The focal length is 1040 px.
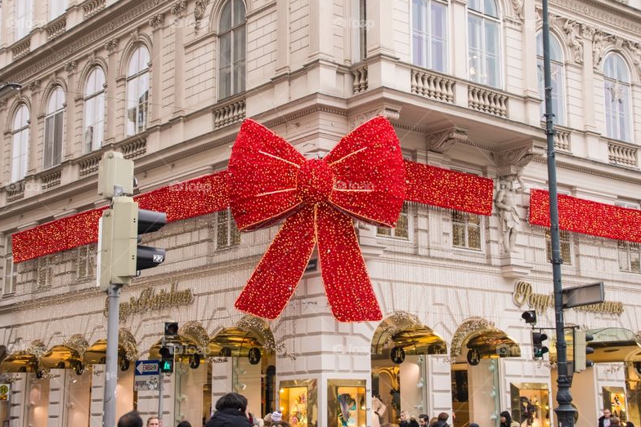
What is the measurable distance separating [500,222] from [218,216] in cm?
753

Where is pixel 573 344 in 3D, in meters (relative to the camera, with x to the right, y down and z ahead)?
(4.85, 2.52, 19.85)

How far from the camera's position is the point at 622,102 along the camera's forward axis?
3232cm

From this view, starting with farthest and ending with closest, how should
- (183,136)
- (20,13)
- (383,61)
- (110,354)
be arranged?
(20,13) → (183,136) → (383,61) → (110,354)

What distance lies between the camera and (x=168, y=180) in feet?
95.4

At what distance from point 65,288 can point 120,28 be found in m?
8.33

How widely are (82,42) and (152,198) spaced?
7.92 metres

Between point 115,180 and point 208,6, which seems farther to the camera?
point 208,6

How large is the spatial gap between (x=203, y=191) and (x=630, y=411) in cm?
1380

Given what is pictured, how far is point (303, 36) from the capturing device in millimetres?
25456

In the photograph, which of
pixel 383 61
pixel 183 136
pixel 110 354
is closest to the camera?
pixel 110 354

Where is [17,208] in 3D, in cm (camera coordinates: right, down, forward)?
(-1032, -17, 3558)

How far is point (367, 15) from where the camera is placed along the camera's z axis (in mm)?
25067

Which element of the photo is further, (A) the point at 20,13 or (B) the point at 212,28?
(A) the point at 20,13

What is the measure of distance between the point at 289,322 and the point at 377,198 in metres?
3.75

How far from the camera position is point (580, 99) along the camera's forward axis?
30.9 metres

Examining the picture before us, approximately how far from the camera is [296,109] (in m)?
24.9

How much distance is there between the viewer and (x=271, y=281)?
944 inches

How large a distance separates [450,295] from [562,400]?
7.10m

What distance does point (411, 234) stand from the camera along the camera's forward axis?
25.9 meters

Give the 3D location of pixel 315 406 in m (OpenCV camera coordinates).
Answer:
(-0.12, 4.36, 23.44)

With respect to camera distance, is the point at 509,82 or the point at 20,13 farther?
the point at 20,13

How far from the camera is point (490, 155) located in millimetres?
27790
